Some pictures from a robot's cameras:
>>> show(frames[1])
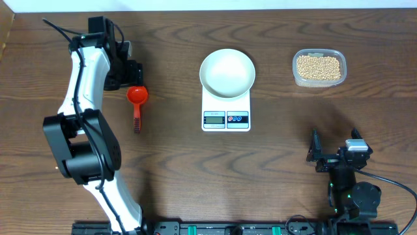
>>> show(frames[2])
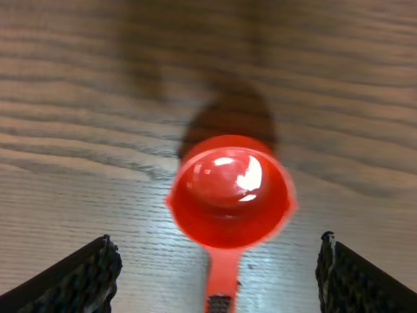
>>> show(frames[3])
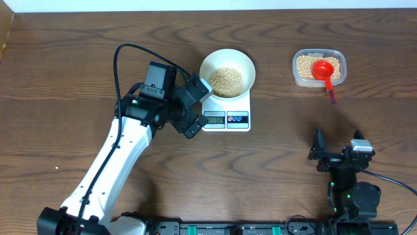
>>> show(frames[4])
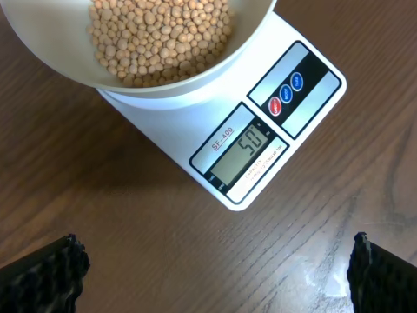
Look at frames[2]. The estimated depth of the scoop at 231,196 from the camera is 175 millimeters.
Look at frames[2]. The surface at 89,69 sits 159 millimeters from the camera.
